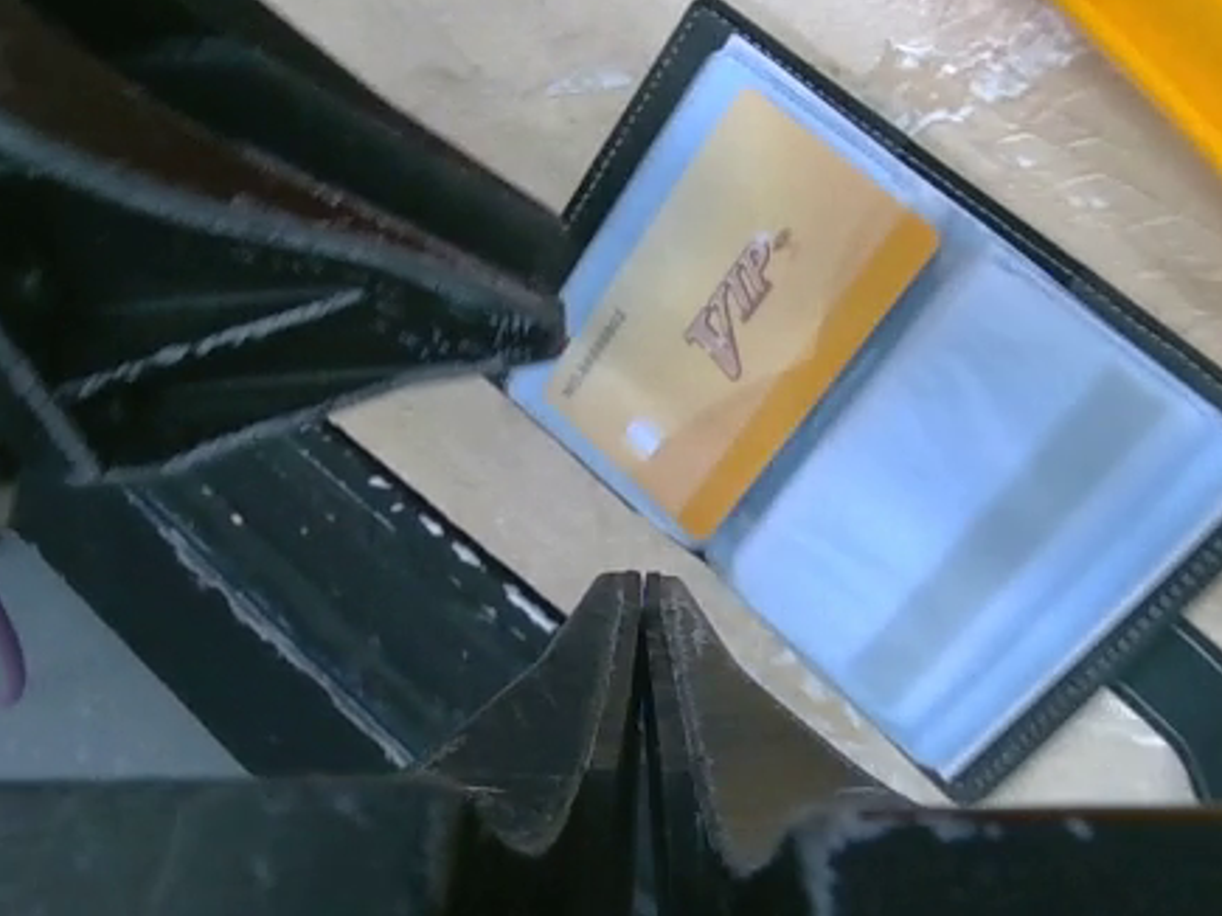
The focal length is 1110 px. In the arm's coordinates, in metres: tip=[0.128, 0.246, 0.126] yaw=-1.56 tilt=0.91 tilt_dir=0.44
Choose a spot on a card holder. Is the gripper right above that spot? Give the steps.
Card holder: pixel (973, 479)
Going straight down, the gripper lands at: (864, 520)
Gap right in the image ≈ 0.023 m
Gap up in the image ≈ 0.010 m
Image right, in the arm's axes = (cos(yaw), sin(yaw)) = (cos(-1.56), sin(-1.56)) = (0.011, -1.000)
Image up, in the arm's axes = (-sin(yaw), cos(yaw)) = (1.000, 0.011)
Move = gap right * image right + gap up * image up = 0.023 * (0.011, -1.000) + 0.010 * (1.000, 0.011) = (0.010, -0.023) m
New position = tip + move = (0.128, 0.246) + (0.010, -0.023) = (0.138, 0.223) m
Distance to move = sqrt(0.010^2 + (-0.023)^2) = 0.025 m
Lined up (within 0.02 m)? 0.025 >= 0.02, so no
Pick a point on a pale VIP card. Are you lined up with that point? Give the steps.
Pale VIP card: pixel (773, 259)
Going straight down, the gripper lands at: (864, 520)
Gap right in the image ≈ -0.019 m
Gap up in the image ≈ 0.056 m
Image right, in the arm's axes = (cos(yaw), sin(yaw)) = (cos(-1.56), sin(-1.56)) = (0.011, -1.000)
Image up, in the arm's axes = (-sin(yaw), cos(yaw)) = (1.000, 0.011)
Move = gap right * image right + gap up * image up = -0.019 * (0.011, -1.000) + 0.056 * (1.000, 0.011) = (0.056, 0.020) m
New position = tip + move = (0.128, 0.246) + (0.056, 0.020) = (0.184, 0.266) m
Distance to move = sqrt(0.056^2 + 0.020^2) = 0.059 m
Lined up (within 0.02 m)? 0.059 >= 0.02, so no
